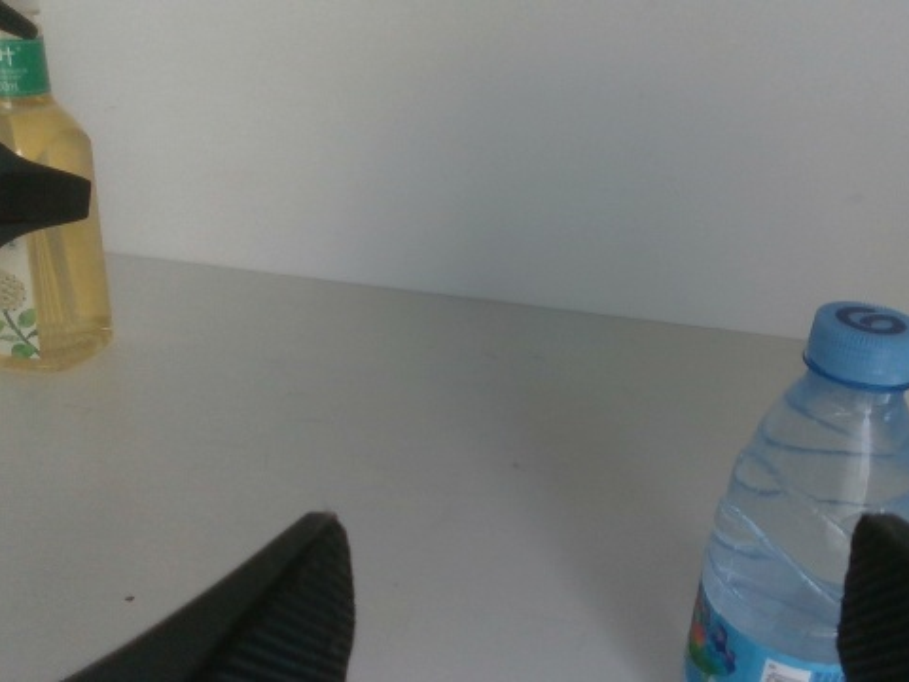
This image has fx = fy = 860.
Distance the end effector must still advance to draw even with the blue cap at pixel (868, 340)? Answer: ~11.7 cm
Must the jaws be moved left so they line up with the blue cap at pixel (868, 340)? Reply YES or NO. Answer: NO
